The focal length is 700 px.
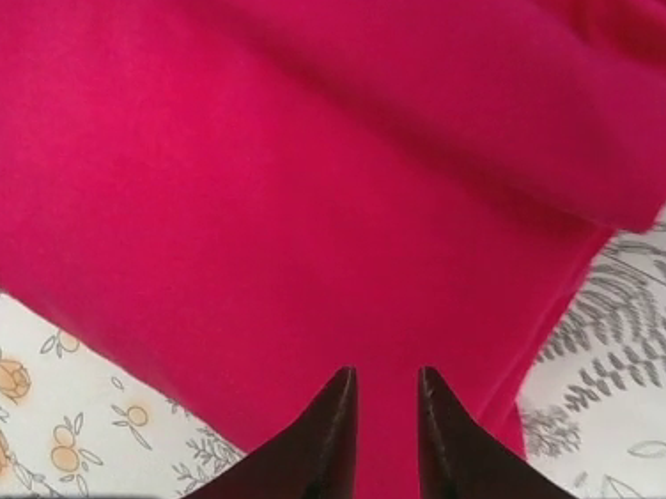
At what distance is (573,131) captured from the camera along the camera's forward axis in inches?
6.21

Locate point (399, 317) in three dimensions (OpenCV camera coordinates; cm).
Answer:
(2.0, 2.0, 20.1)

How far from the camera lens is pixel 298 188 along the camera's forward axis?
20.3 centimetres

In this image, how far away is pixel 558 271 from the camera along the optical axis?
0.624ft

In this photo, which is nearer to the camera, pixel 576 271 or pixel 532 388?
pixel 576 271

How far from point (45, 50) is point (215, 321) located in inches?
3.75

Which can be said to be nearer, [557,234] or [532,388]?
[557,234]

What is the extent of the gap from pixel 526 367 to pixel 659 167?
73mm

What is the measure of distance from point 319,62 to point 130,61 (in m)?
0.062

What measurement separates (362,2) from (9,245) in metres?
0.139

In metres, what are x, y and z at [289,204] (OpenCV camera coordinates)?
(-0.012, -0.013, 0.204)

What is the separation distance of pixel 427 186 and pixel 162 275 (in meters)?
0.084

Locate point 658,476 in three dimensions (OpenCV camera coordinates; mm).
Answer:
(104, 72, 209)

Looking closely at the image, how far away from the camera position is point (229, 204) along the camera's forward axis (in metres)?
0.207

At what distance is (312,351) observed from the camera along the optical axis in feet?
0.679

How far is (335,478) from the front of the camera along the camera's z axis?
9.3cm

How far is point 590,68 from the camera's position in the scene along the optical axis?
0.158 metres

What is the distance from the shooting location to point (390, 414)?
0.670 feet

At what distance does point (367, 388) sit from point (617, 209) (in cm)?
8.9

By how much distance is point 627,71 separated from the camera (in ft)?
0.520

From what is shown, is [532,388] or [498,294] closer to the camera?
[498,294]
